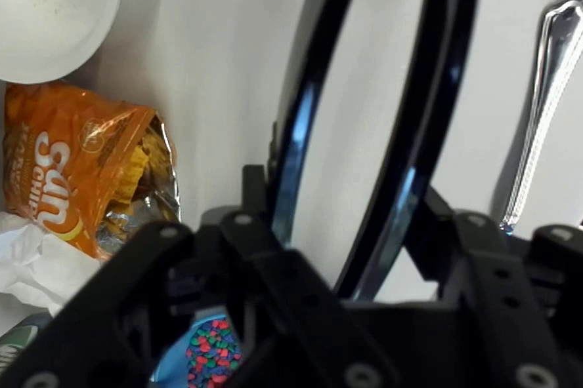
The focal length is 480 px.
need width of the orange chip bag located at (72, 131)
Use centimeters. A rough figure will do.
9 cm.
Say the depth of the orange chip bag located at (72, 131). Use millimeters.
281 mm.
